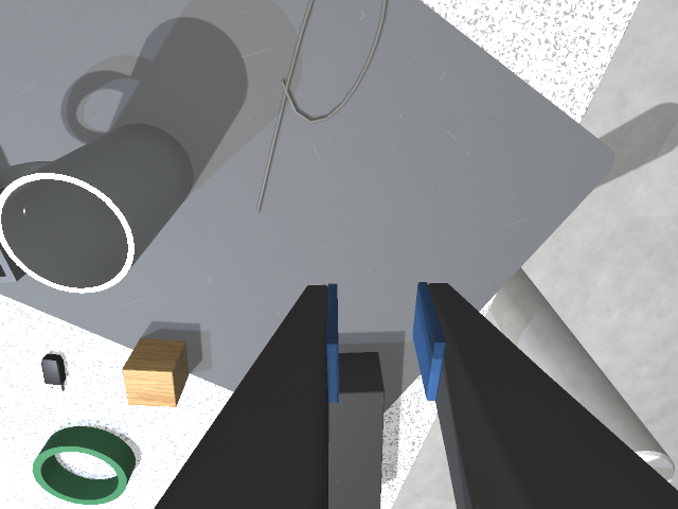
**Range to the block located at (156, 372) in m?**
approximately 0.366 m

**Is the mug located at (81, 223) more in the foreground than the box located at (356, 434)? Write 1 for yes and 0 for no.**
1

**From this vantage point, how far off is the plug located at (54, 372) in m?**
approximately 0.404 m

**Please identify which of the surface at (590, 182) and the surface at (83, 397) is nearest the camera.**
the surface at (590, 182)

